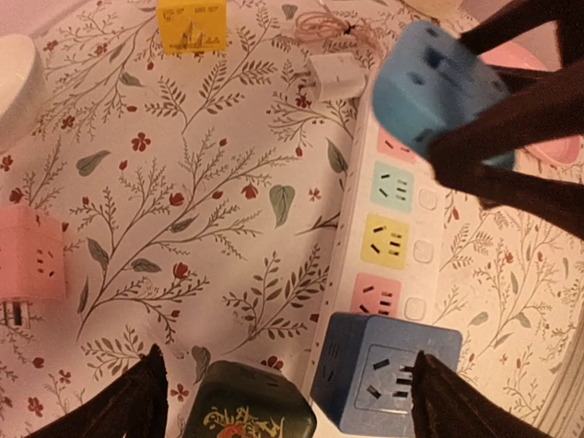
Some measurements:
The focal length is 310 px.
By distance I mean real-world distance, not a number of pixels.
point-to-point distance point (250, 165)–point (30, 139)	21.1 cm
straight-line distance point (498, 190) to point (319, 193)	16.9 cm
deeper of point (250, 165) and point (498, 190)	point (250, 165)
